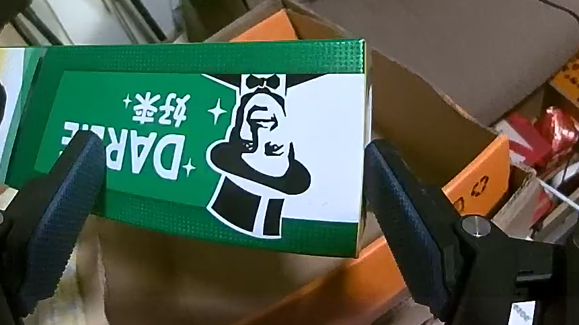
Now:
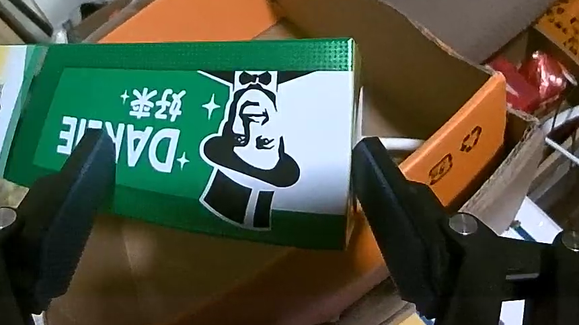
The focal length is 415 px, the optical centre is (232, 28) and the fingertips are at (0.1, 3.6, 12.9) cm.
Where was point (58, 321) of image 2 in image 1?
out of view
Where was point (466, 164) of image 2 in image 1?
[475, 206]
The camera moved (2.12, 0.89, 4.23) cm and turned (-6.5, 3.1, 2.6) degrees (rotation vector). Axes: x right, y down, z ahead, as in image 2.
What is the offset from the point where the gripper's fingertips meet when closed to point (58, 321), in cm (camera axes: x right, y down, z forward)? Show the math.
In image 1: out of view, so can't triangulate
Depth ≈ 15.7 cm
Right of the camera ≈ -8.8 cm
Down from the camera ≈ 14.9 cm
Offset = (right, down, depth) − fingertips = (-8.8, 14.9, 15.7) − (0.1, 3.6, 12.9) = (-8.9, 11.3, 2.8) cm
Between the fingers? no
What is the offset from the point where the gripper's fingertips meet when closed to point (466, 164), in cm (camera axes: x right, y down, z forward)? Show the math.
In image 1: (475, 206)
Lens distortion: too large to triangulate
Depth ≈ 15.7 cm
Right of the camera ≈ 10.4 cm
Down from the camera ≈ 6.1 cm
Offset = (right, down, depth) − fingertips = (10.4, 6.1, 15.7) − (0.1, 3.6, 12.9) = (10.3, 2.5, 2.8) cm
Between the fingers? no
